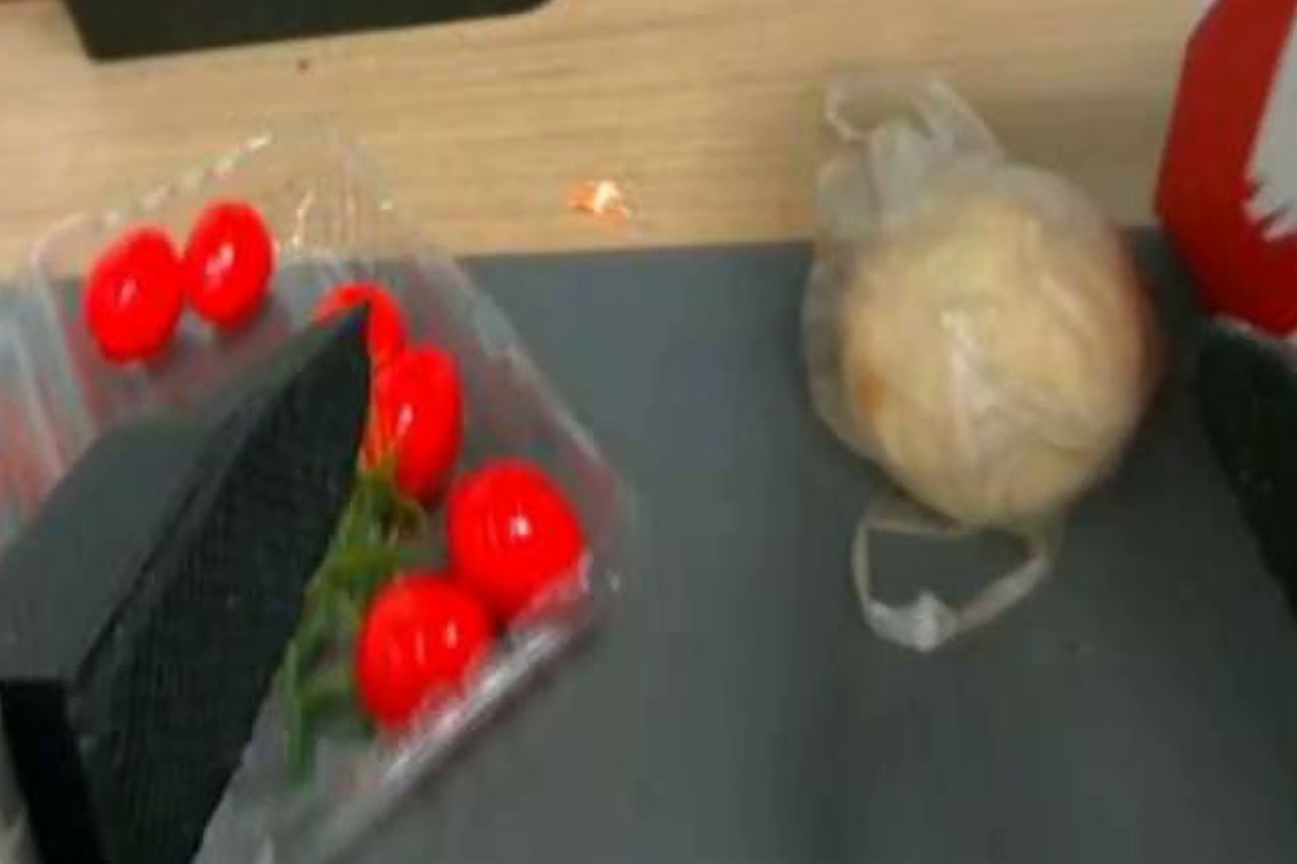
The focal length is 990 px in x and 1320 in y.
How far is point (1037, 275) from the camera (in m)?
0.23
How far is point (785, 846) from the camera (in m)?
0.21
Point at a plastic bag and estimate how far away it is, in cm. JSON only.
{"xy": [978, 344], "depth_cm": 22.9}
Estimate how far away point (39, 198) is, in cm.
39.4
